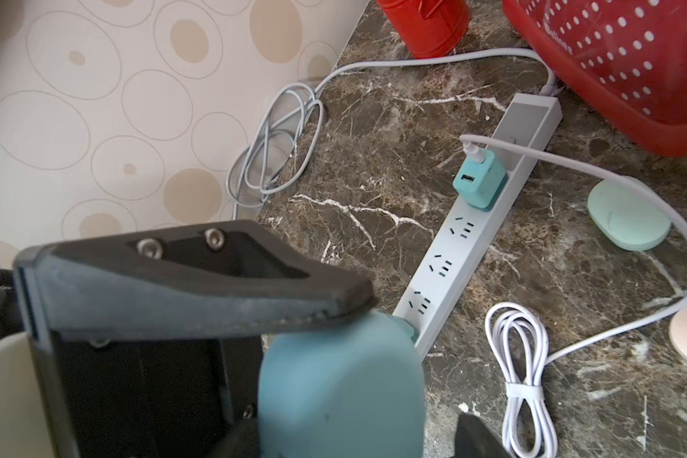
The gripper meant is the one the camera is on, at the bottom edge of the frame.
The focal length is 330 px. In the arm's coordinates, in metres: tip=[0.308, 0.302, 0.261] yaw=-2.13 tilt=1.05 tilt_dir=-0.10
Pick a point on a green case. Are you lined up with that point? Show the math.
Green case: pixel (627, 216)
Spot straight below the gripper: (540, 419)
Error right in the image ~ 0.093 m
Error up in the image ~ 0.135 m
Image right, in the arm's axes = (cos(yaw), sin(yaw)) = (cos(-2.13), sin(-2.13)) = (-0.531, -0.848)
Image up, in the arm's axes = (-sin(yaw), cos(yaw)) = (0.848, -0.531)
Move = error right * image right + error up * image up = 0.093 * (-0.531, -0.848) + 0.135 * (0.848, -0.531) = (0.065, -0.151) m
Goal = tip + move = (0.308, 0.302) + (0.065, -0.151) = (0.373, 0.151) m
Length of the move = sqrt(0.065**2 + (-0.151)**2) = 0.164 m
Lined up (within 0.02 m)? 0.164 >= 0.02, so no
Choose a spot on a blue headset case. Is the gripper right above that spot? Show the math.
Blue headset case: pixel (341, 424)
Spot straight below the gripper: (540, 419)
Error right in the image ~ 0.012 m (measured in the arm's xy plane; from this camera angle, the point appears left of the landing spot)
Error up in the image ~ 0.004 m
Image right, in the arm's axes = (cos(yaw), sin(yaw)) = (cos(-2.13), sin(-2.13)) = (-0.531, -0.848)
Image up, in the arm's axes = (-sin(yaw), cos(yaw)) = (0.848, -0.531)
Move = error right * image right + error up * image up = 0.012 * (-0.531, -0.848) + 0.004 * (0.848, -0.531) = (-0.003, -0.012) m
Goal = tip + move = (0.308, 0.302) + (-0.003, -0.012) = (0.305, 0.290) m
Length of the move = sqrt((-0.003)**2 + (-0.012)**2) = 0.012 m
Lined up (within 0.02 m)? 0.012 < 0.02, so yes
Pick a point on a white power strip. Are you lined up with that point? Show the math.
White power strip: pixel (490, 216)
Spot straight below the gripper: (540, 419)
Error right in the image ~ -0.006 m
Error up in the image ~ 0.166 m
Image right, in the arm's axes = (cos(yaw), sin(yaw)) = (cos(-2.13), sin(-2.13)) = (-0.531, -0.848)
Image up, in the arm's axes = (-sin(yaw), cos(yaw)) = (0.848, -0.531)
Move = error right * image right + error up * image up = -0.006 * (-0.531, -0.848) + 0.166 * (0.848, -0.531) = (0.144, -0.083) m
Goal = tip + move = (0.308, 0.302) + (0.144, -0.083) = (0.452, 0.219) m
Length of the move = sqrt(0.144**2 + (-0.083)**2) = 0.166 m
Lined up (within 0.02 m)? 0.166 >= 0.02, so no
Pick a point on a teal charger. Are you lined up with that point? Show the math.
Teal charger: pixel (480, 180)
Spot straight below the gripper: (540, 419)
Error right in the image ~ 0.002 m
Error up in the image ~ 0.177 m
Image right, in the arm's axes = (cos(yaw), sin(yaw)) = (cos(-2.13), sin(-2.13)) = (-0.531, -0.848)
Image up, in the arm's axes = (-sin(yaw), cos(yaw)) = (0.848, -0.531)
Move = error right * image right + error up * image up = 0.002 * (-0.531, -0.848) + 0.177 * (0.848, -0.531) = (0.149, -0.096) m
Goal = tip + move = (0.308, 0.302) + (0.149, -0.096) = (0.457, 0.206) m
Length of the move = sqrt(0.149**2 + (-0.096)**2) = 0.177 m
Lined up (within 0.02 m)? 0.177 >= 0.02, so no
